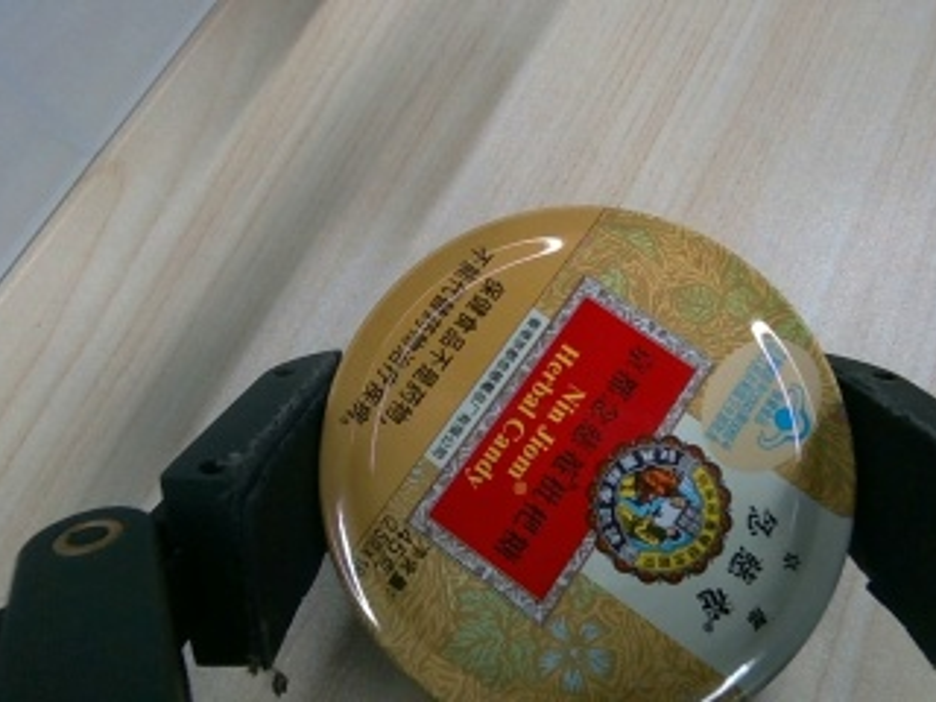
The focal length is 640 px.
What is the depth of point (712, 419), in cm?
7.5
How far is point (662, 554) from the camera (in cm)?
7.1
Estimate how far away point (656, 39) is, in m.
0.13
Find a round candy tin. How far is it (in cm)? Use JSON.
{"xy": [589, 460], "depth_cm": 7.4}
